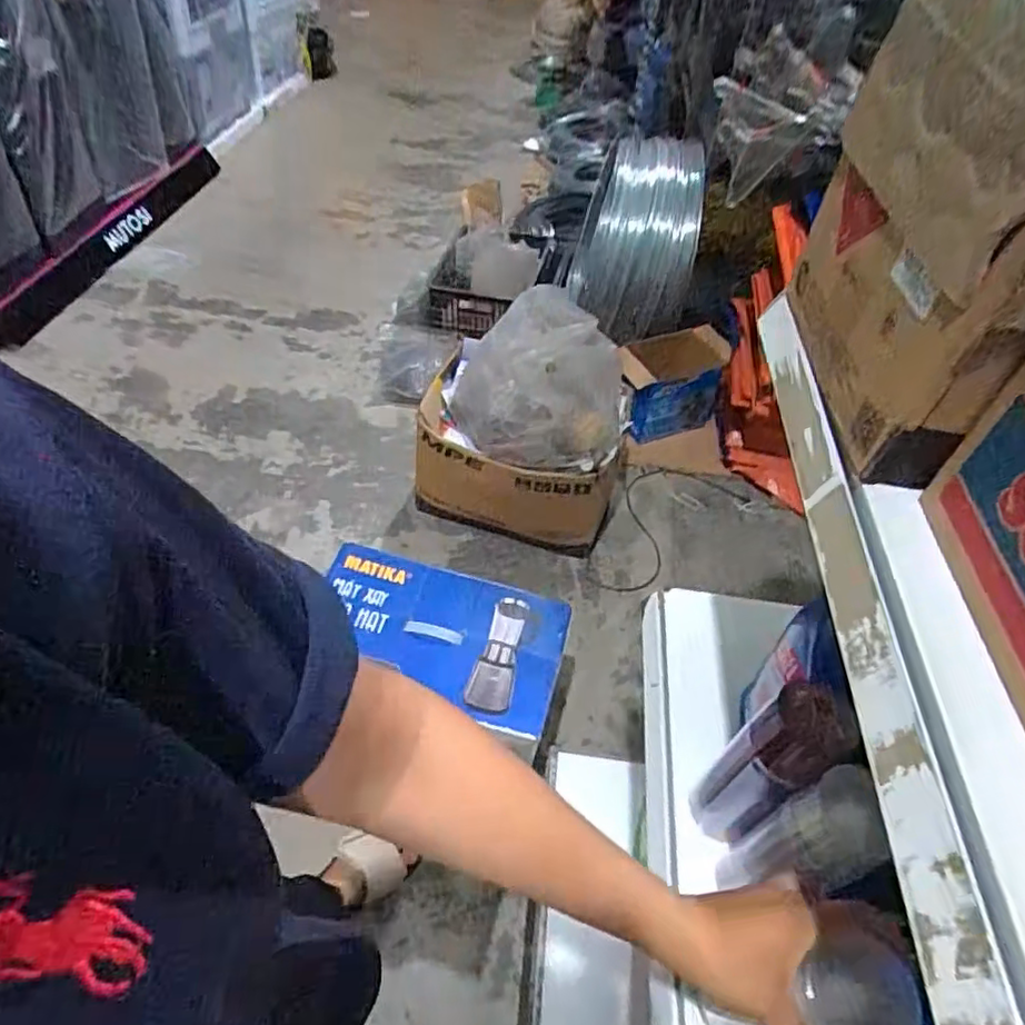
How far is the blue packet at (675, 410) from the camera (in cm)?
186.1
